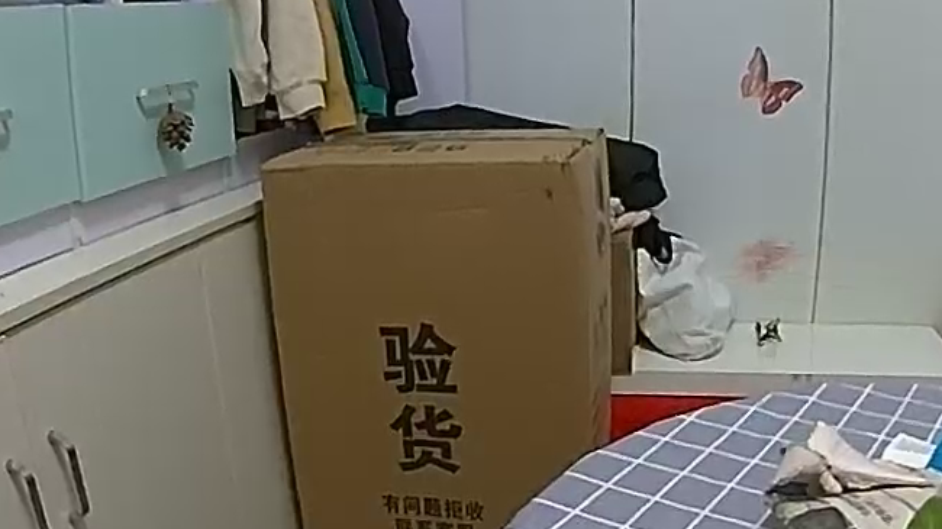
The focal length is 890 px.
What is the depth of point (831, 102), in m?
1.690
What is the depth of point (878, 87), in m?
1.659
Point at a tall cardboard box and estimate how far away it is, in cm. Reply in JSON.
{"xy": [438, 274], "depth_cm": 117.7}
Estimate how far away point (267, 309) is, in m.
1.273
